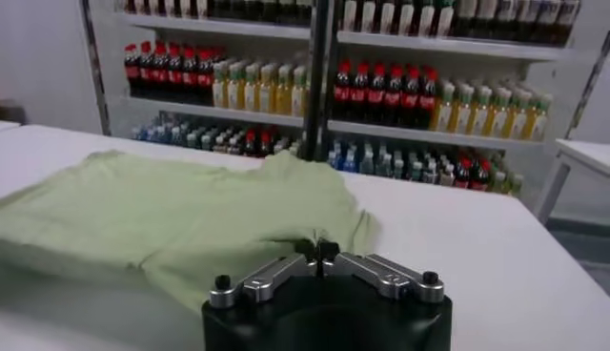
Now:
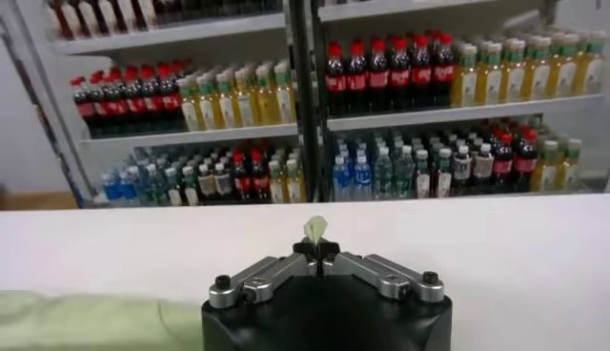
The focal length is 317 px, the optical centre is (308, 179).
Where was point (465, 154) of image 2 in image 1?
[432, 169]
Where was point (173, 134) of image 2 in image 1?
[200, 107]
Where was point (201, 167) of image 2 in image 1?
[218, 138]
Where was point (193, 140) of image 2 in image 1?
[215, 115]
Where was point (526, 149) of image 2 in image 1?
[481, 175]
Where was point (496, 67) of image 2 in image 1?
[467, 105]
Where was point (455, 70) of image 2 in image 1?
[435, 101]
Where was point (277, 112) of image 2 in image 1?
[289, 105]
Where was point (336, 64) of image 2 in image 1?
[344, 77]
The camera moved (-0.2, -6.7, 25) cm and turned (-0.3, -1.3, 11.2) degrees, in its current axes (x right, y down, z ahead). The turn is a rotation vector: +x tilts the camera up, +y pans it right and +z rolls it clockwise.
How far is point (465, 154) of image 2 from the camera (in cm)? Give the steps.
In image 1: (432, 169)
Lens distortion: small
Without the rotation = (432, 169) rotated by (0.3, 1.3, -11.2) degrees = (436, 142)
Shift in x = 436 - 465 = -29 px
Pixels from centre = 436 - 308 = 128 px
Depth = (focal length × move right - pixels from centre × move ahead) / shift = (317 × (-0.2) - 128 × 25) / (-29) = (-63.4 - 3200) / (-29) = -3263.4 / (-29) = 112.5 cm
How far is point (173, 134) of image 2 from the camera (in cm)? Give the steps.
In image 1: (200, 107)
Lens distortion: small
Without the rotation = (200, 107) rotated by (0.3, 1.3, -11.2) degrees = (196, 127)
Shift in x = 196 - 173 = 23 px
Pixels from centre = 196 - 308 = -112 px
Depth = (focal length × move right - pixels from centre × move ahead) / shift = (317 × (-0.2) - (-112) × 25) / 23 = (-63.4 - (-2800)) / 23 = 2736.6 / 23 = 119.0 cm
